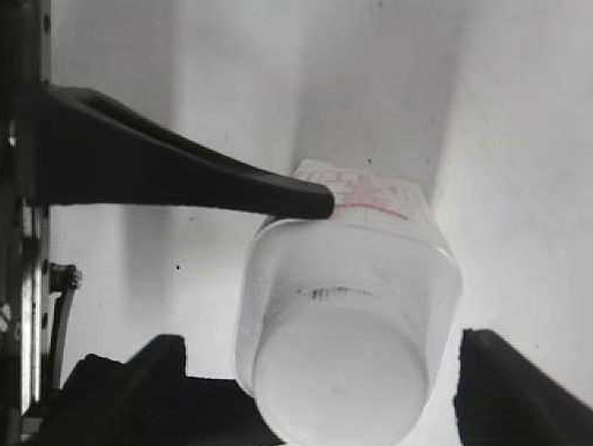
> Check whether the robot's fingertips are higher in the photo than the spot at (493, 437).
Yes.
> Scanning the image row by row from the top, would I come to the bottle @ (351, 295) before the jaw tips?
Yes.
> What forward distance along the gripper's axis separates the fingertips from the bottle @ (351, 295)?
About 11 mm.
